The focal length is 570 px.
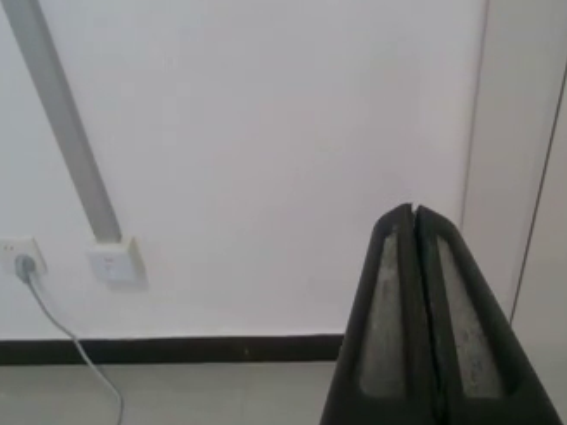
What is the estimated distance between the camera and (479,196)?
0.715m

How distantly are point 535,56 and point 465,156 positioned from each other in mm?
306

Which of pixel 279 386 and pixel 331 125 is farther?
pixel 279 386

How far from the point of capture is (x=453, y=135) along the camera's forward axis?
775 millimetres

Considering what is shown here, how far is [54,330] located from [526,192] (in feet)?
2.791

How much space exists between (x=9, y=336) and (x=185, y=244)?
1.288 ft

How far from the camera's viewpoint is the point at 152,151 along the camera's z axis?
2.736ft

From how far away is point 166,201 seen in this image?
87.8 centimetres

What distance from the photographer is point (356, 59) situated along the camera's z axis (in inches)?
28.91

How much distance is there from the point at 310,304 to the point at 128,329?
325 mm

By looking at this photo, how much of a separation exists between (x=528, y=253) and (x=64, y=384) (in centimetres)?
86.2

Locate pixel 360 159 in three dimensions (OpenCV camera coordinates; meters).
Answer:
(0.111, -0.075, 0.811)

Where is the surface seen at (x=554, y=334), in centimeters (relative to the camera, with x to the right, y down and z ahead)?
(31.3, 14.1, 61.2)

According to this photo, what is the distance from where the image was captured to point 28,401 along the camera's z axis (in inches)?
41.05

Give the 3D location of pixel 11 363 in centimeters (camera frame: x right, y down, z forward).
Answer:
(-49.2, 27.9, 109.4)

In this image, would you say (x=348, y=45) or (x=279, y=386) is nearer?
(x=348, y=45)

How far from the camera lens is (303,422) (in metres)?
0.949

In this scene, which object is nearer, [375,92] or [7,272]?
[375,92]

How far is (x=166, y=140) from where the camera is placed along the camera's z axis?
824mm

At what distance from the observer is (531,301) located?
22.82 inches

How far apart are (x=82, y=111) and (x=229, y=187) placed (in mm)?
216
